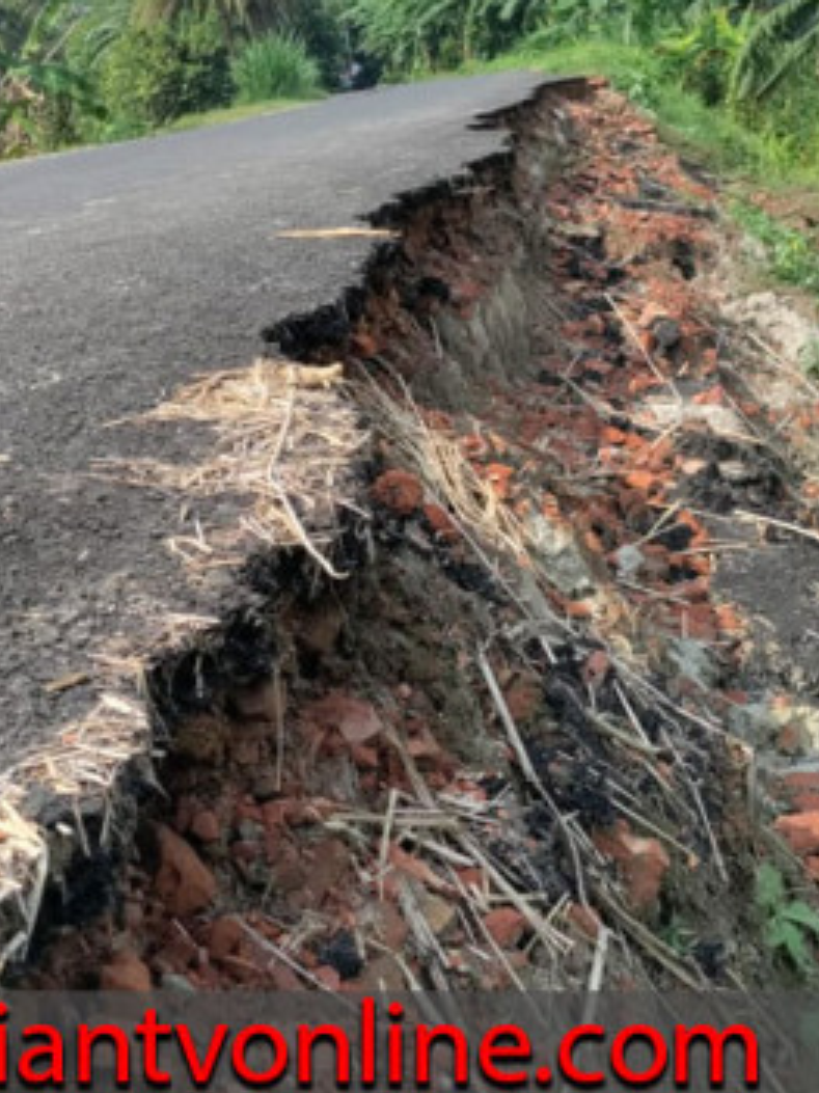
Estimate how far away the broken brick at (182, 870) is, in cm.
161.4
